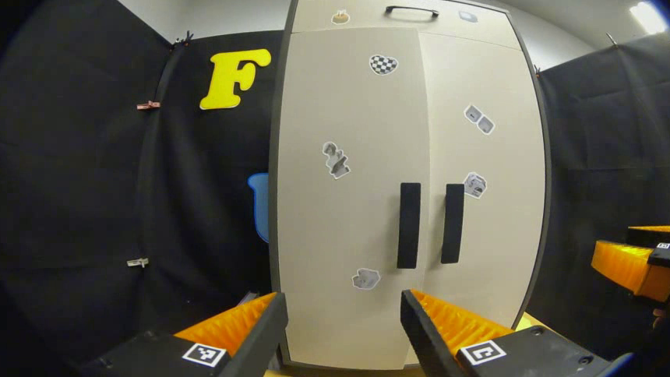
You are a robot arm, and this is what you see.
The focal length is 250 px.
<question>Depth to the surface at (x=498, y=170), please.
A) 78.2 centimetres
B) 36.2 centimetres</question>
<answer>B) 36.2 centimetres</answer>
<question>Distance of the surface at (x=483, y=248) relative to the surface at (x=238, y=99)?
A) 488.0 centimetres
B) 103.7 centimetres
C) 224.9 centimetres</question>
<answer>B) 103.7 centimetres</answer>
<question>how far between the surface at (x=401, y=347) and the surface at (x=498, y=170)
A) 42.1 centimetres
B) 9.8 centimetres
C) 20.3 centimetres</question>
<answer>A) 42.1 centimetres</answer>
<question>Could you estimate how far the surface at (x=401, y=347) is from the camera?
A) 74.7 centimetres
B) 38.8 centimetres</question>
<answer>B) 38.8 centimetres</answer>
